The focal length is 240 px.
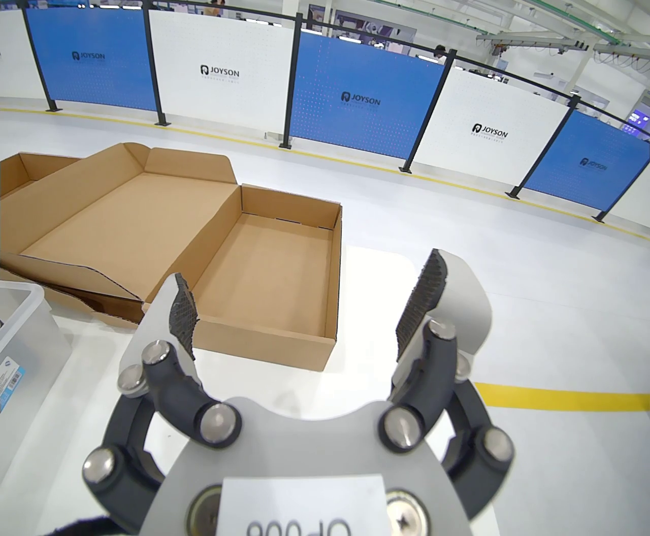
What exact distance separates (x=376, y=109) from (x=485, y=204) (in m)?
1.425

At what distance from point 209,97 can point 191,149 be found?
2.201ft

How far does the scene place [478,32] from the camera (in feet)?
11.228

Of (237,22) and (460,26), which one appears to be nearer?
(237,22)

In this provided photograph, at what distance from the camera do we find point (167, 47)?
2.176 meters

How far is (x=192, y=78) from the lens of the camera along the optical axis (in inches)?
91.53

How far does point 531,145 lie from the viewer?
241.7 centimetres

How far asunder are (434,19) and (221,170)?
4.922 meters

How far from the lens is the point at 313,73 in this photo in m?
2.200

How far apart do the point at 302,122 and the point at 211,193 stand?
2388mm

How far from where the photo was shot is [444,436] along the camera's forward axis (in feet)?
0.790

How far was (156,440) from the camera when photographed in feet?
0.726

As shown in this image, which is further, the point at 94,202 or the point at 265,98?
the point at 265,98

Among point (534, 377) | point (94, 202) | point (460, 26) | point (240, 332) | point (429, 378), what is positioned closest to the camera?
point (429, 378)

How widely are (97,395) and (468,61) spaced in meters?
2.981

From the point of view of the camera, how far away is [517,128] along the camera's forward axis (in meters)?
2.328

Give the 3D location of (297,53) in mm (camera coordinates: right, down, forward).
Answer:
(-148, -1825, 2112)

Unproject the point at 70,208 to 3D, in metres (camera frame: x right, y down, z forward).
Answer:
(-0.371, -0.075, 0.359)

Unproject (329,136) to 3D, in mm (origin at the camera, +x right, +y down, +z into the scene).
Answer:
(158, -1270, 2543)

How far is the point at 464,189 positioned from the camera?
8.261ft

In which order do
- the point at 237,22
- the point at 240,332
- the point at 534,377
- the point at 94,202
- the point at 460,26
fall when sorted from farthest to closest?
the point at 460,26
the point at 237,22
the point at 534,377
the point at 94,202
the point at 240,332

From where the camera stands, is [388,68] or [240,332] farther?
[388,68]

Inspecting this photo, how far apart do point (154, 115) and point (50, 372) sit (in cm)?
321.7
